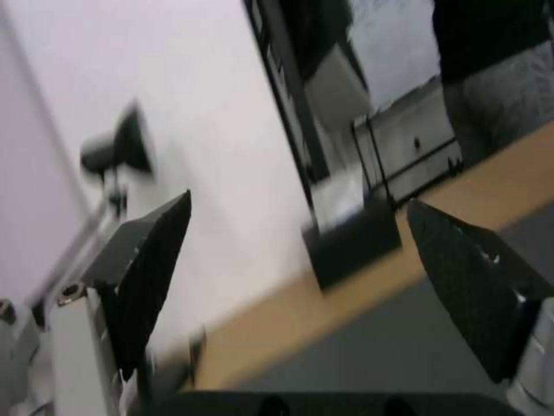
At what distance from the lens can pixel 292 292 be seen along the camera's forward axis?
694mm

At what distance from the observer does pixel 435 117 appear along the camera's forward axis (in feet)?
9.04

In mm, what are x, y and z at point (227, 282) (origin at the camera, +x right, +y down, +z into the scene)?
(-132, 146, 760)

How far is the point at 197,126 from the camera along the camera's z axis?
0.72 m

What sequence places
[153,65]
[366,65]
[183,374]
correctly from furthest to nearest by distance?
[366,65], [153,65], [183,374]

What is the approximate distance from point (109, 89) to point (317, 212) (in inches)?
21.93

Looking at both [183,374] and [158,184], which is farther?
[158,184]

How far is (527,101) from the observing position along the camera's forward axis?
0.97m

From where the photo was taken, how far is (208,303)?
2.498 feet

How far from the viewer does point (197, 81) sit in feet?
2.31

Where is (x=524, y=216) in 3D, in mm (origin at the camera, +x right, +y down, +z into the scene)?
(449, 9, 500)

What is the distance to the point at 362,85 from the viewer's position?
169.3 centimetres

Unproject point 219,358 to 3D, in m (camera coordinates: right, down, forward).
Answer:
(-0.125, 0.244, 0.614)

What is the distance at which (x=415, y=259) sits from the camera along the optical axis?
56.0 centimetres

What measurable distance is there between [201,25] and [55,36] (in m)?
0.35

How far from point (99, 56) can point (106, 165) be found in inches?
10.50

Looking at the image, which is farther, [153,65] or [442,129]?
[442,129]

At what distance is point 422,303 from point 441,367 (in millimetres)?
112

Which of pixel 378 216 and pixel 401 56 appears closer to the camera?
pixel 378 216

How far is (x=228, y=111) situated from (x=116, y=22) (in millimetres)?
308

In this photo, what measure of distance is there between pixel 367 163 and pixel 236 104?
222.8 centimetres

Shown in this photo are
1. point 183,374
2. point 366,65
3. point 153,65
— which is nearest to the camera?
point 183,374

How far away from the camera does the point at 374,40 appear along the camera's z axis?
2.57 meters
